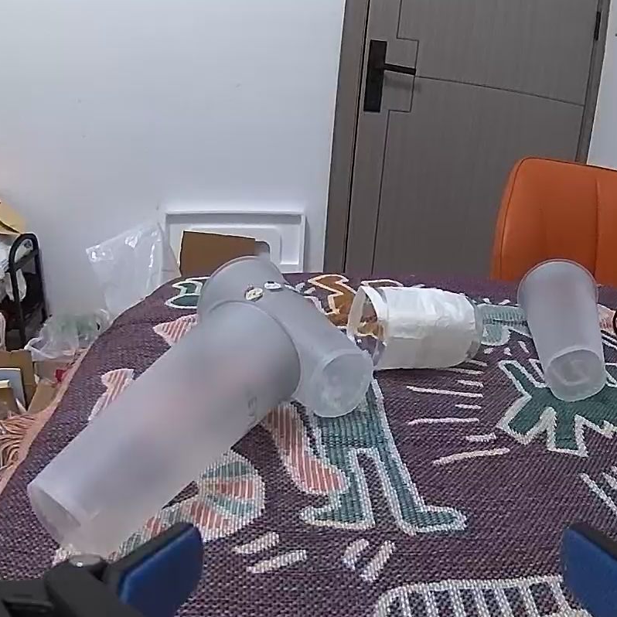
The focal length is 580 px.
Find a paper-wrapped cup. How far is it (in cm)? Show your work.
Position in the image: (417, 328)
Edge pixels: (347, 325), (481, 329)
Apparent size = √((481 − 347)² + (329 − 325)²) = 134 px
Real size ≈ 11.2 cm
Depth = focal length × real size / apparent size = 580 × 11.2 / 134 = 48.5 cm
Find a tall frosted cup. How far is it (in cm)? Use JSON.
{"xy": [175, 424], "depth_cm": 30.5}
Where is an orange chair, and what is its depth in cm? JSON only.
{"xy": [604, 233], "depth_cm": 97.8}
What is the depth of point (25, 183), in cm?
151.1
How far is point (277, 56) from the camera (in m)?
1.493
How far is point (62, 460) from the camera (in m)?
0.256
